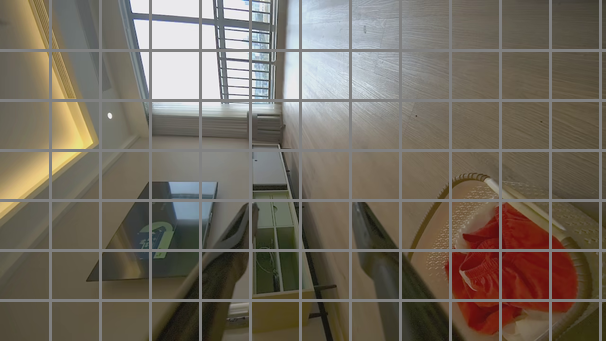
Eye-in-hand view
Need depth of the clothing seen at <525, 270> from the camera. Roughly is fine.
around 0.3 m

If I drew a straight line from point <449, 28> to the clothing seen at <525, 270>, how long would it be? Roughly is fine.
around 0.5 m

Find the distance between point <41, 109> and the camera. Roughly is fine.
around 2.3 m

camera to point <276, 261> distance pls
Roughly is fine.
around 1.6 m

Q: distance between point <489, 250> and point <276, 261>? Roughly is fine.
around 1.4 m

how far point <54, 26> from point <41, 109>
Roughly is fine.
around 0.9 m

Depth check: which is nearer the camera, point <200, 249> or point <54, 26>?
point <200, 249>

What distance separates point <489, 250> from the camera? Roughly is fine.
around 0.4 m

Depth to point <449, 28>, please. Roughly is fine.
around 0.5 m

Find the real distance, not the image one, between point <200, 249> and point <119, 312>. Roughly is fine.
around 0.6 m

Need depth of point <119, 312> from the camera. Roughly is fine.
around 1.5 m

